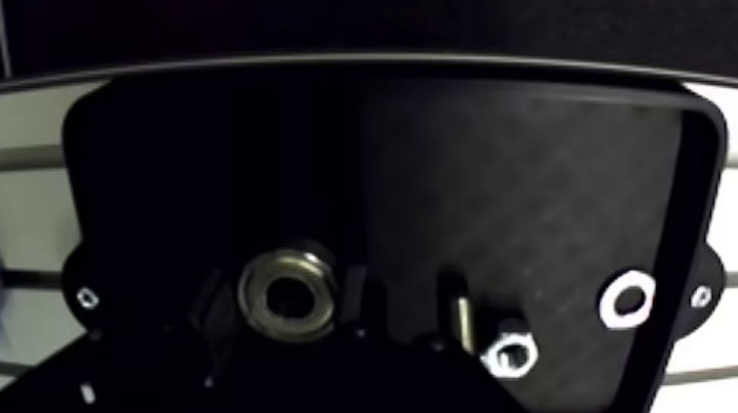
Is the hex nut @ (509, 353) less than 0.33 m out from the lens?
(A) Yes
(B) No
A
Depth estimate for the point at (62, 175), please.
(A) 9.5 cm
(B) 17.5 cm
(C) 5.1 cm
B
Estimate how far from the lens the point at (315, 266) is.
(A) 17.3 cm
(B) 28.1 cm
A
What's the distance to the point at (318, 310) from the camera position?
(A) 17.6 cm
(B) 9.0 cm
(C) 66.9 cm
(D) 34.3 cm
A
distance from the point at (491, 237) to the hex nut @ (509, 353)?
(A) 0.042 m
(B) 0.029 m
A
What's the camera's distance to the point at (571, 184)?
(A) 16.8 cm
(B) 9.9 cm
A
